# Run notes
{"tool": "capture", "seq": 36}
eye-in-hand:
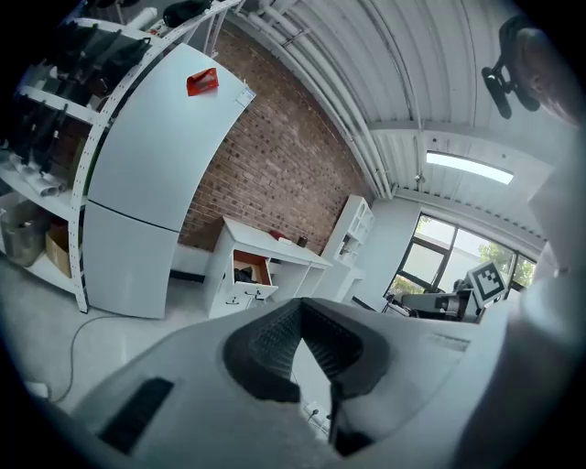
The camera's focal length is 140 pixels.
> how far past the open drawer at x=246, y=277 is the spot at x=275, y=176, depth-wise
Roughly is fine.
0.6 metres
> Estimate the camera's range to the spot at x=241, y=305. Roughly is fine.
1.1 metres
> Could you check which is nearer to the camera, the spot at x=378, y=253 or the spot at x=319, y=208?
The spot at x=319, y=208
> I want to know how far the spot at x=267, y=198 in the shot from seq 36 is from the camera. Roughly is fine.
1.5 metres
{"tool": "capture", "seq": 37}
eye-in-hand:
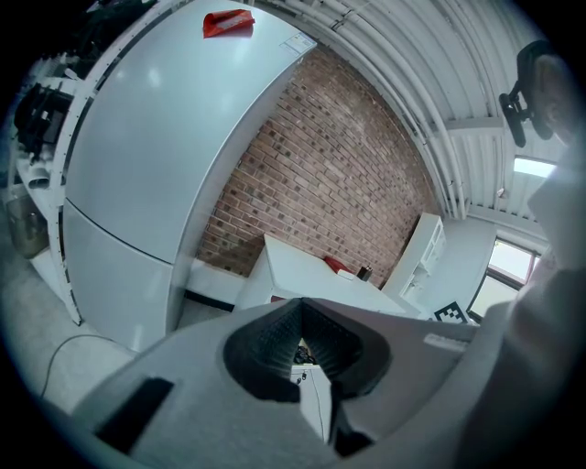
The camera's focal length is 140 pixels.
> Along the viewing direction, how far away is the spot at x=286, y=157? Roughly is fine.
0.9 metres
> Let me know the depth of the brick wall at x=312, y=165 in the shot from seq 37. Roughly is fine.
1.0 metres
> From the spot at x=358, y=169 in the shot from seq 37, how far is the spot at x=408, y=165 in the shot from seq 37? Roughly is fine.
0.9 metres
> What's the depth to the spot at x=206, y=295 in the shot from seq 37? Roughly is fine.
0.9 metres
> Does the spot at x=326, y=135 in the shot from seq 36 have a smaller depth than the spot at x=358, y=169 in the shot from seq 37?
Nope
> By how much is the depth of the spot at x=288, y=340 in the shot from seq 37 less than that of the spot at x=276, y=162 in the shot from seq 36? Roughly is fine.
1.3 metres
